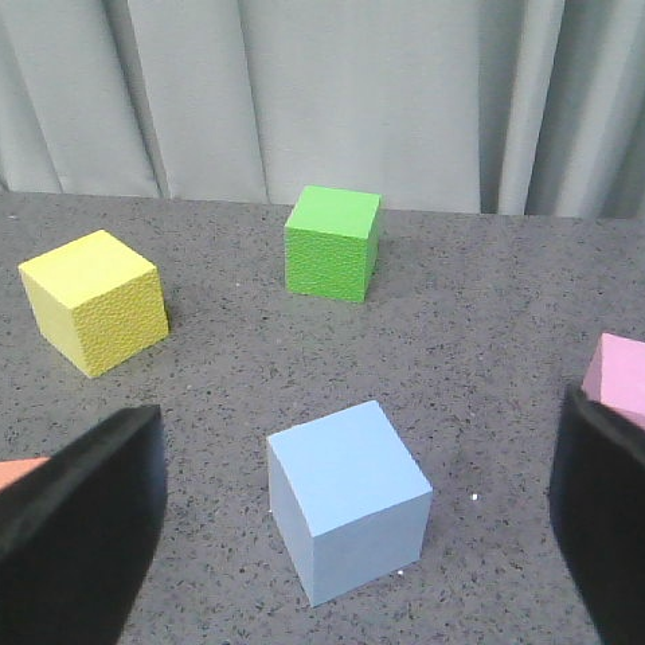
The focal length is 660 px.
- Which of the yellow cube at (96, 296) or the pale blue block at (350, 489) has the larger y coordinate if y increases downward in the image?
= the pale blue block
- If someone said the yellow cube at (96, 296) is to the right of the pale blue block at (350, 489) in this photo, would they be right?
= no
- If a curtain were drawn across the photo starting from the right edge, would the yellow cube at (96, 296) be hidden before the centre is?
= no
